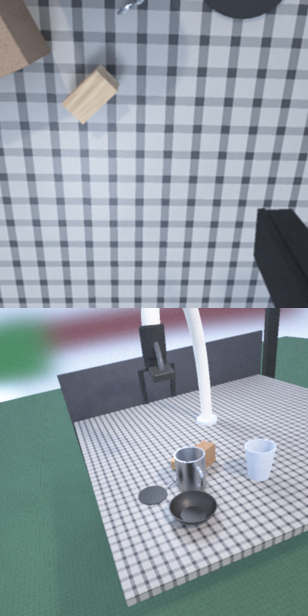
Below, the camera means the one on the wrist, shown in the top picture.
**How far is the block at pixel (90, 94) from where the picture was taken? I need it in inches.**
12.3 in.

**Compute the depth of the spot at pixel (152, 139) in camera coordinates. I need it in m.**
0.365 m.

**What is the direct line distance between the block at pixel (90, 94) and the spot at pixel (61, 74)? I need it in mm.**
46 mm.

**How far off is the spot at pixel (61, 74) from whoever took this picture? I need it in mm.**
336 mm.

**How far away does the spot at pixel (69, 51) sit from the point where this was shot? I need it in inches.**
12.9 in.

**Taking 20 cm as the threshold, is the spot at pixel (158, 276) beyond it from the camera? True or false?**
True.

